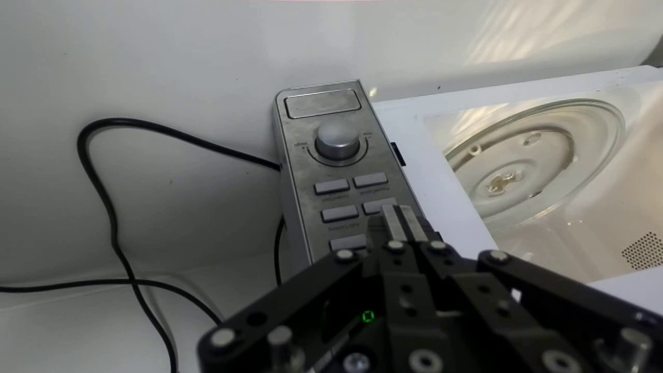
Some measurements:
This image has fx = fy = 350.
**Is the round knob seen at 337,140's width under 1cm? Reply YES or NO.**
NO

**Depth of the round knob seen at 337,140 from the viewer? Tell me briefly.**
The camera is separated from the round knob seen at 337,140 by 0.250m.

